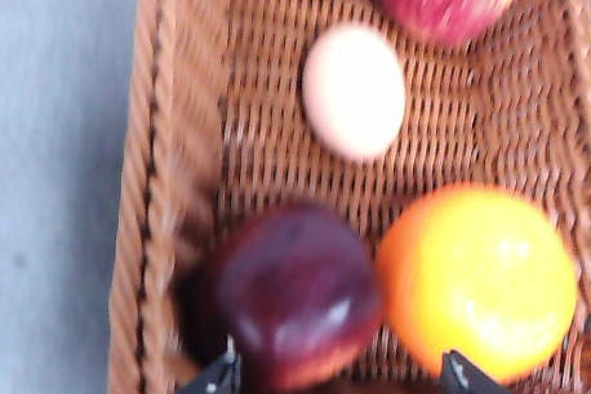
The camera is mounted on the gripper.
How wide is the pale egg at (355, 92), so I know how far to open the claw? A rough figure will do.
4 centimeters
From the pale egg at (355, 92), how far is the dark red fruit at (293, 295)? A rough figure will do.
10 centimeters
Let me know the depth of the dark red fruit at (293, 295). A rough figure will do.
18 centimeters
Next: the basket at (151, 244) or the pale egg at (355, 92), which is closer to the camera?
The basket
